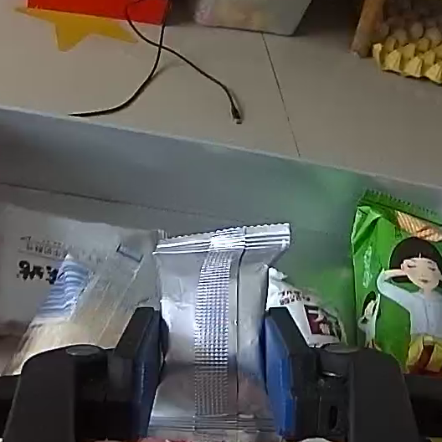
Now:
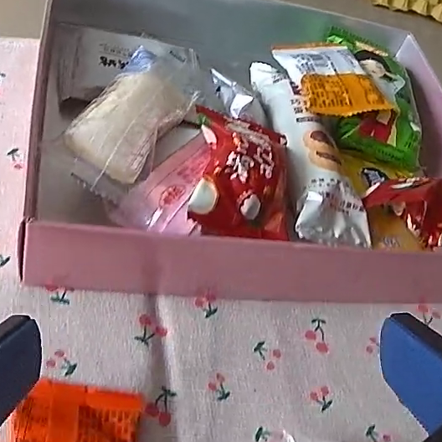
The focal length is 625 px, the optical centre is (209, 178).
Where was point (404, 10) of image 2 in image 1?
[416, 76]
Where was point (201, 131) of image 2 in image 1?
hidden
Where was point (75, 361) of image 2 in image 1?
out of view
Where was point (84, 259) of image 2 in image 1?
out of view
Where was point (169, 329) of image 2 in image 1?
out of view
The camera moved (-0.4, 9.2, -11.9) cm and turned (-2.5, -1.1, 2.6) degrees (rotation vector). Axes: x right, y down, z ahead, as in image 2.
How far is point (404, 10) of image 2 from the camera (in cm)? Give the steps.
In image 1: (416, 76)
Lens distortion: too large to triangulate
Estimated depth ~ 123.4 cm
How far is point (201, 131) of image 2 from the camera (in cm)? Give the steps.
In image 1: hidden, so can't triangulate
Estimated depth ~ 30.2 cm
